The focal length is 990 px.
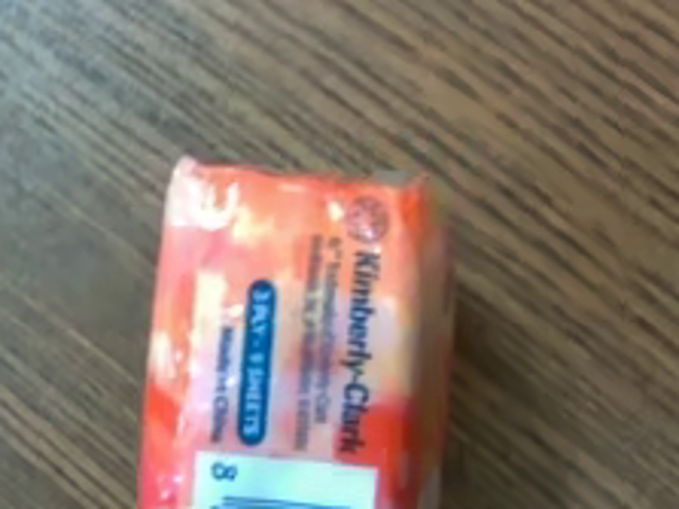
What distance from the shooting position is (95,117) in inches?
5.76

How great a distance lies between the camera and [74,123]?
146 mm

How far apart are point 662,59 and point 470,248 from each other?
0.121 ft

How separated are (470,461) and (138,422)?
47mm

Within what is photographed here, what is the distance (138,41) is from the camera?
0.483 feet

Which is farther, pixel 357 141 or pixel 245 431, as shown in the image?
pixel 357 141

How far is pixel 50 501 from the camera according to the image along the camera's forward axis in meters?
0.141

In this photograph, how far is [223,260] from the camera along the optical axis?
88mm

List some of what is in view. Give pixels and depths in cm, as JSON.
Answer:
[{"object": "orange packet", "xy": [281, 498], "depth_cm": 8.6}]

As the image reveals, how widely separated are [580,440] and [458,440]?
0.016 meters

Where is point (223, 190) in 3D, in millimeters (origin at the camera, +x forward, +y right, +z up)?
(90, -11, 6)

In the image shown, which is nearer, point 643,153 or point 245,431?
point 245,431

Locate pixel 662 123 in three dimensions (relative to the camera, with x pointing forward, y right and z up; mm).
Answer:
(142, 44, 18)

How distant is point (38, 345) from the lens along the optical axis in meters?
0.143

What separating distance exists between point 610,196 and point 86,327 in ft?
0.252

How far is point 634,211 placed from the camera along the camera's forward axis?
0.463 ft

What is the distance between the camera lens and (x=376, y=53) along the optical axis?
145mm
